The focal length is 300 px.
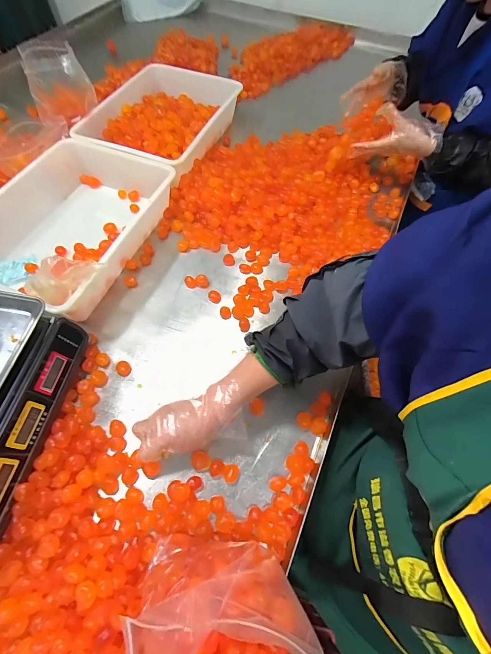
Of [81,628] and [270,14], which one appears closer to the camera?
[81,628]

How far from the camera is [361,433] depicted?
1.582ft

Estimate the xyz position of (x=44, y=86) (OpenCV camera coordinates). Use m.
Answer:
(-0.481, -0.575, 0.721)

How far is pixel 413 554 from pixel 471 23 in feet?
3.191

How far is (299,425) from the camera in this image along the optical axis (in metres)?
0.515

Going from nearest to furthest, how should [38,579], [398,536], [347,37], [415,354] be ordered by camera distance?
[415,354], [398,536], [38,579], [347,37]

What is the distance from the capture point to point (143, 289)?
64.5 centimetres

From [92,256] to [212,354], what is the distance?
1.154 ft

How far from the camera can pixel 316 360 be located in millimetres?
412

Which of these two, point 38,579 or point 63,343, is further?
point 63,343

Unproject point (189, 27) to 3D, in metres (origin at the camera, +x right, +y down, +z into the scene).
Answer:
(-0.251, -1.339, 1.345)

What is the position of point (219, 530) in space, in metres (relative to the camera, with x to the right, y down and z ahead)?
(-0.038, 0.295, 0.437)

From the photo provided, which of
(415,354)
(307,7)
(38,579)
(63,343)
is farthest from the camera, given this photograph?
(307,7)

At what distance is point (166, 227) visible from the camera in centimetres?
71.5

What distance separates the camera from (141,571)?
1.322 feet

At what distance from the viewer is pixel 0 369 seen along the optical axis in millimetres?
416

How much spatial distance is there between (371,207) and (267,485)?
27.13 inches

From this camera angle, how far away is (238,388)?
17.31 inches

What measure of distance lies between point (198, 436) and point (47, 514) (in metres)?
0.234

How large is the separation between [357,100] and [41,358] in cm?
88.9

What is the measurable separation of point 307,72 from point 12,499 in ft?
4.778

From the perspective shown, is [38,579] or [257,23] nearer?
[38,579]

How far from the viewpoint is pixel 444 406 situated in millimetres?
243
